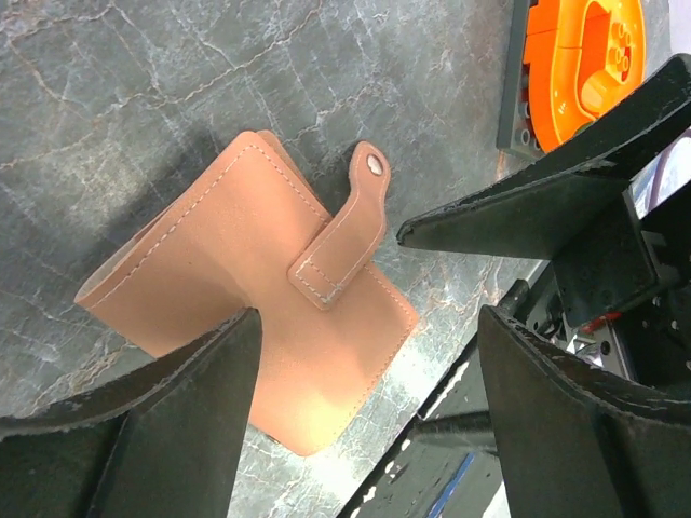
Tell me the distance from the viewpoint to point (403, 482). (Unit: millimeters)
Somewhere near 255 mm.
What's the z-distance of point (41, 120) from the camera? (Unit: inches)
Looks like 5.1 in.
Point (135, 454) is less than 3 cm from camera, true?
no
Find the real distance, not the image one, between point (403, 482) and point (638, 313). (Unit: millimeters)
About 153 mm apart.
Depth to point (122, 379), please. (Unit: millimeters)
Depth: 93 mm.
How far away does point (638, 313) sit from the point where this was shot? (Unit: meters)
It's roughly 0.178 m from the lens.
